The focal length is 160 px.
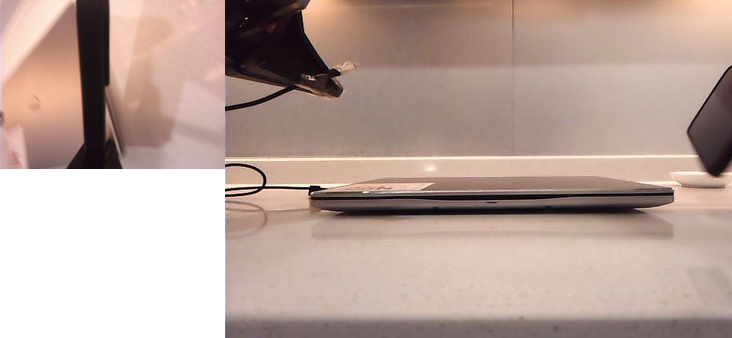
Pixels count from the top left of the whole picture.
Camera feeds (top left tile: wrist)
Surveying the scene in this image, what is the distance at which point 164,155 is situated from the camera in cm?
15.8

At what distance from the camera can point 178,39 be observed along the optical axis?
146mm

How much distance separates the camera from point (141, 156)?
0.567 ft

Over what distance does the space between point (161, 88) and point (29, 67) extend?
0.258 m

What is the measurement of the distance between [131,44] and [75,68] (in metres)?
0.084

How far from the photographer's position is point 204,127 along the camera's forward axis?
0.446 feet

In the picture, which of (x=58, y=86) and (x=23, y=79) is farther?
(x=23, y=79)

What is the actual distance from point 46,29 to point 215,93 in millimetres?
303

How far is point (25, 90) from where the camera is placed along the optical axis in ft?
1.028

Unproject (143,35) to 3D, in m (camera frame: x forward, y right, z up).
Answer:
(0.171, 0.030, 0.051)

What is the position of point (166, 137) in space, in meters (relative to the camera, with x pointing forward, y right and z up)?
(0.156, 0.051, -0.052)

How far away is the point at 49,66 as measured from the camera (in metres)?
0.260

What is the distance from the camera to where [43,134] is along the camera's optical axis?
0.875 ft

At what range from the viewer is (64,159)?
0.754 feet

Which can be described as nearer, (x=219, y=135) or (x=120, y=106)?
(x=219, y=135)

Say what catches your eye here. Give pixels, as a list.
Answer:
- dark bar (92, 77)

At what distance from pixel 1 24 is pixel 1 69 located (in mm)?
129
